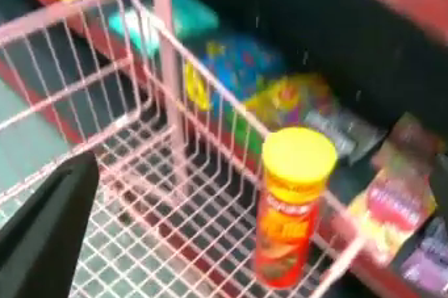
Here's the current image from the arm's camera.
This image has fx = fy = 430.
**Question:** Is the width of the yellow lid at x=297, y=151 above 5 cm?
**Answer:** Yep

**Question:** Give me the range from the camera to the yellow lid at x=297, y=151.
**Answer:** Around 41.4 cm

